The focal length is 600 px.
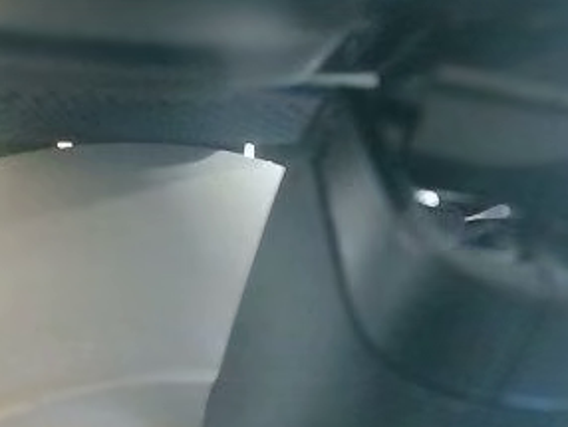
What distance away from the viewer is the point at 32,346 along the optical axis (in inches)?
2.89

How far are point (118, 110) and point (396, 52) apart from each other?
0.094 feet

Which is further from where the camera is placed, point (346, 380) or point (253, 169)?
point (253, 169)

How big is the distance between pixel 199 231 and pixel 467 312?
0.037 m

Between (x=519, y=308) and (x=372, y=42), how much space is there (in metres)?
0.025

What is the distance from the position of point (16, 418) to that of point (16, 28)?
5.1 centimetres

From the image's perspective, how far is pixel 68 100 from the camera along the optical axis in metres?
0.061

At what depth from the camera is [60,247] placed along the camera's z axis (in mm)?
76

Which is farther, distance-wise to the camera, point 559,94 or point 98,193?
point 98,193

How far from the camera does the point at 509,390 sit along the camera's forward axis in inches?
2.22

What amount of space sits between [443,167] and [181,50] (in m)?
0.025

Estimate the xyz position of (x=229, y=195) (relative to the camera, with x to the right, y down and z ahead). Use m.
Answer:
(-0.007, -0.002, 0.082)

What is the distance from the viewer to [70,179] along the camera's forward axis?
0.261ft

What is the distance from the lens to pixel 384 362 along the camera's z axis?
2.22 inches

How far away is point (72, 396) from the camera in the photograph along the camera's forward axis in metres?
0.074

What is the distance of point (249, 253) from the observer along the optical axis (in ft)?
0.261

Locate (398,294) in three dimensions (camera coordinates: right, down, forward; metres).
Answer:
(0.010, 0.007, 0.055)

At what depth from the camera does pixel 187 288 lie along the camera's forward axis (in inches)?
3.04

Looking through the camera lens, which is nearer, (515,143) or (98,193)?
(515,143)

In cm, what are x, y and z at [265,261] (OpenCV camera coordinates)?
(-0.2, 0.5, 6.4)

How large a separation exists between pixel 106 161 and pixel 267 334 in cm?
3.4
